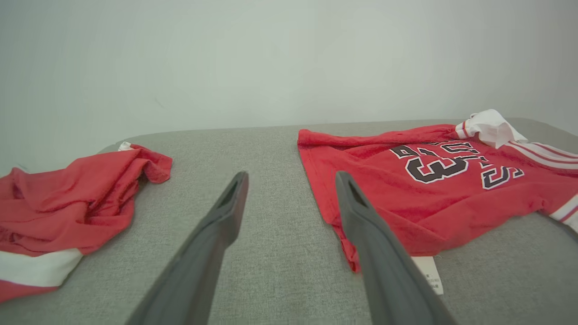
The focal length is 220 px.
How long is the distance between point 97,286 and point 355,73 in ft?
2.025

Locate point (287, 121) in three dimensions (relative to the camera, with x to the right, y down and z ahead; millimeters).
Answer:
(2, -101, 622)

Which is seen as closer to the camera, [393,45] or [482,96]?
[393,45]

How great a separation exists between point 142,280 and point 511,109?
3.313 ft

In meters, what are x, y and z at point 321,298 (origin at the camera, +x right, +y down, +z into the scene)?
(0.028, 0.115, 0.177)

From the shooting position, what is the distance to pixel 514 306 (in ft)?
0.553

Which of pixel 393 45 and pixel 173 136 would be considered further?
pixel 393 45

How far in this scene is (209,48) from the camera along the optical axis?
0.512 meters

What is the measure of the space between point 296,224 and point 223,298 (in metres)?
0.094

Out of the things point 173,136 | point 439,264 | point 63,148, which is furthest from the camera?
point 63,148

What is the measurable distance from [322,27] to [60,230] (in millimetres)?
573

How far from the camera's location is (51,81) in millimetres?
504

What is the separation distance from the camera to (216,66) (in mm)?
532

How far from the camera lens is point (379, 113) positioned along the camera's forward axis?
0.638 meters

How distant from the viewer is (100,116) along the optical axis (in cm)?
56.2

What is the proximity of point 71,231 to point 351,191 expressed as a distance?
0.249 meters

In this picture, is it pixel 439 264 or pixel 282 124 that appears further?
pixel 282 124

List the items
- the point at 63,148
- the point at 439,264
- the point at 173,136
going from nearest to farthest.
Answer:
the point at 439,264, the point at 173,136, the point at 63,148

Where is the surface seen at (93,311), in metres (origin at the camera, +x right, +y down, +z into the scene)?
(-0.157, 0.125, 0.168)

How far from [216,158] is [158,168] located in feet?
0.265

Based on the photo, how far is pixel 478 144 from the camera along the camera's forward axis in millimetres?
348

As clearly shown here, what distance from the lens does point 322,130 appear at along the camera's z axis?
1.413 ft

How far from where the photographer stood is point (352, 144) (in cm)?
33.3
